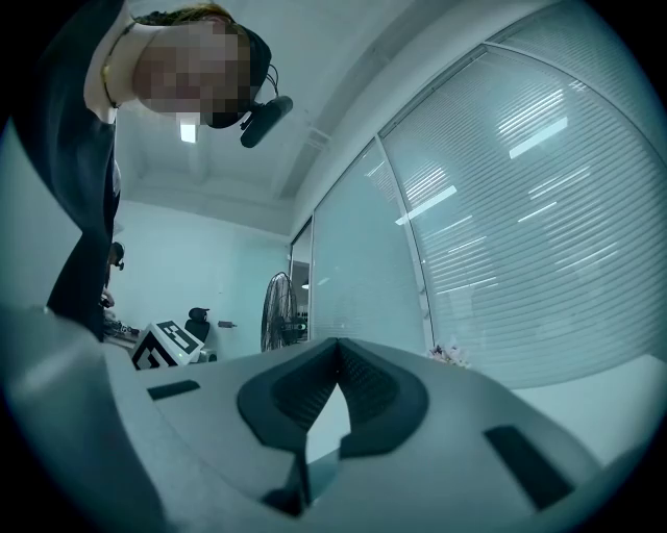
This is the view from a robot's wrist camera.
- I want to know how far pixel 278,154 is from the camera.
A: 203 cm B: 1117 cm C: 359 cm D: 633 cm
- A: 203 cm
- I'd like the distance from the camera to pixel 241,243.
A: 681 cm B: 205 cm C: 373 cm D: 1243 cm
- B: 205 cm
- Tell me the distance from the viewpoint to pixel 377,203.
A: 43 cm B: 90 cm C: 62 cm
- B: 90 cm
- Tell me if pixel 293,230 is beyond 420 cm from the camera.
A: Yes B: No
- B: No
- Check whether the distance from the camera to pixel 255,270 is below 80 cm.
A: No B: Yes
- A: No
- Which lies at the greater depth: pixel 235,135 or pixel 290,331?
A: pixel 290,331 B: pixel 235,135
- B: pixel 235,135
- If you stretched a string from pixel 241,243 straight to pixel 293,230, how long would it be?
A: 80 cm B: 51 cm
- A: 80 cm
